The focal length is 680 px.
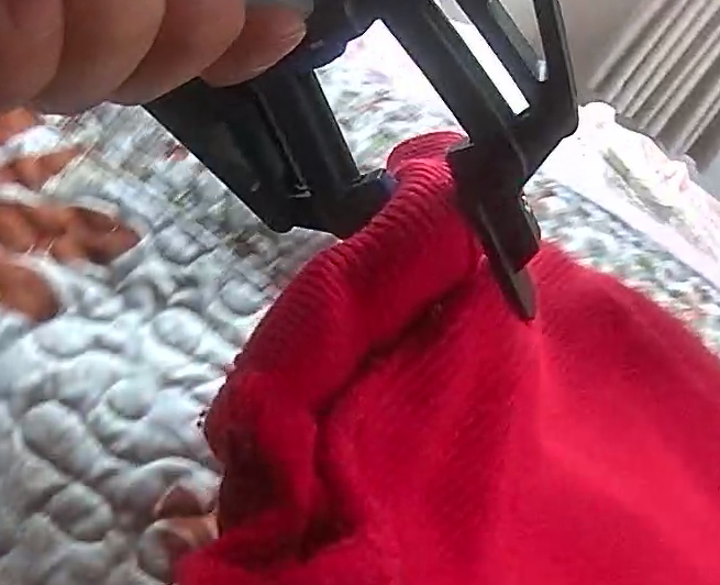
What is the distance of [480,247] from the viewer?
7.07 inches

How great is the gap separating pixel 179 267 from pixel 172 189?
0.040m

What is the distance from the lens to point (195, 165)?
281 mm

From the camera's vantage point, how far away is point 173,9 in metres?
0.113

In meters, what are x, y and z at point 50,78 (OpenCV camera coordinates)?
(-0.053, -0.039, 0.106)

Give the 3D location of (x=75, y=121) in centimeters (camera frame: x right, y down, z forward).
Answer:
(-12.4, -8.0, 27.6)

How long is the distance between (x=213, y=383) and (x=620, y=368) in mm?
163

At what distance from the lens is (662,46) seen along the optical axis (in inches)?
56.35

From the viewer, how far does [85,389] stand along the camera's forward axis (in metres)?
0.203

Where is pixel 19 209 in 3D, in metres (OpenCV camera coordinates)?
(-0.130, -0.036, 0.238)

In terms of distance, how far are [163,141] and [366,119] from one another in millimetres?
106

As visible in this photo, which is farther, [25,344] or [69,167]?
[69,167]

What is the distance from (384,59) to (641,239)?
0.179 meters

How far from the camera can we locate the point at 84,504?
179 mm

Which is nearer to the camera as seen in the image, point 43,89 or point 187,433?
point 43,89

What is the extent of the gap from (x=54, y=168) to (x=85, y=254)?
0.048m

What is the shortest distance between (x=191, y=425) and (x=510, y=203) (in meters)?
0.120

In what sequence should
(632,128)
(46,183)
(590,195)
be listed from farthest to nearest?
(632,128) → (590,195) → (46,183)

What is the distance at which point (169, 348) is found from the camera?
0.744ft

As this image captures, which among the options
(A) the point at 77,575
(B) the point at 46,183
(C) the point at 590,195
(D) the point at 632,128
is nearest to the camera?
(A) the point at 77,575

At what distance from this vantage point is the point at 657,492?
22.9cm

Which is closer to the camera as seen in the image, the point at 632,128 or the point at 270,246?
the point at 270,246

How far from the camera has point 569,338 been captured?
10.51 inches
